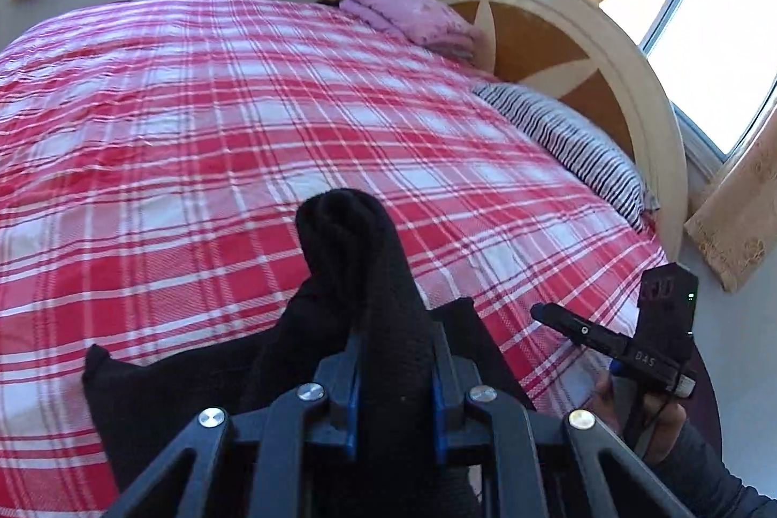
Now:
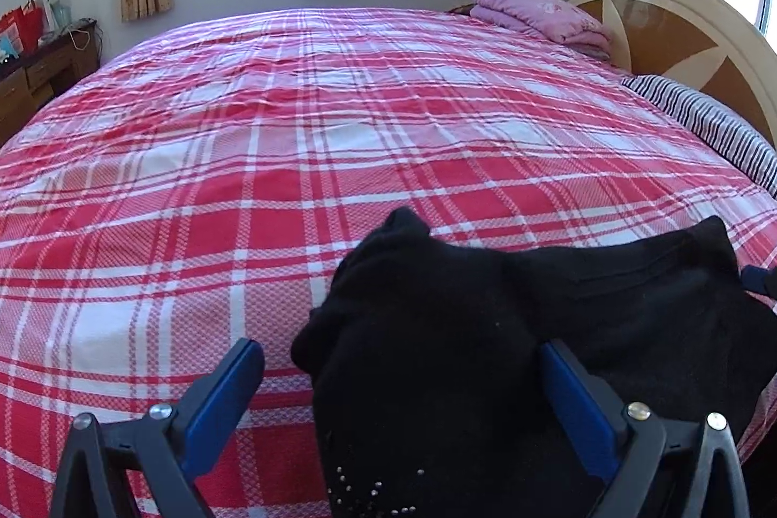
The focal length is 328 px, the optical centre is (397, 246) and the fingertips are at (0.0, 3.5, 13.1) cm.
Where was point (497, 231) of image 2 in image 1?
[257, 310]
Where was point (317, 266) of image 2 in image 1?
[134, 350]
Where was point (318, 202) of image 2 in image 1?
[133, 288]
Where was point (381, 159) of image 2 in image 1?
[180, 238]
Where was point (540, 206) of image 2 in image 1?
[299, 278]
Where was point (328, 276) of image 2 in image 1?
[143, 359]
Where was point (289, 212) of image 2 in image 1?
[114, 301]
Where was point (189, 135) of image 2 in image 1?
[43, 210]
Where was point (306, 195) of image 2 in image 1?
[125, 282]
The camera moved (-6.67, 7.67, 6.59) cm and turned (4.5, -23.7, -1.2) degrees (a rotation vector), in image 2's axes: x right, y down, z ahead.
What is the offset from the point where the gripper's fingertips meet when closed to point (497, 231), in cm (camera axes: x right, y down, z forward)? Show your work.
Same point in image 1: (257, 310)
Lens distortion: too large to triangulate
Depth by eye ≈ 19.0 cm
Right of the camera ≈ 6.0 cm
Down from the camera ≈ -0.9 cm
Offset = (right, down, depth) − fingertips = (6.0, -0.9, 19.0) − (0.0, 3.5, 13.1) = (6.0, -4.4, 5.9) cm
Would closing now pinch that exact spot? no
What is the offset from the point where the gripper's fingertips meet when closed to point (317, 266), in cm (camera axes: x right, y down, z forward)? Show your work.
Same point in image 1: (134, 350)
Lens distortion: too large to triangulate
Depth by eye ≈ 16.0 cm
Right of the camera = (x − centre x) × depth / focal length = (317 − 397) × 16.0 / 328 = -3.9 cm
Down from the camera = (y − centre y) × depth / focal length = (266 − 246) × 16.0 / 328 = 1.0 cm
Offset = (right, down, depth) − fingertips = (-3.9, 1.0, 16.0) − (0.0, 3.5, 13.1) = (-3.9, -2.5, 2.9) cm
Would closing now pinch that exact spot? no
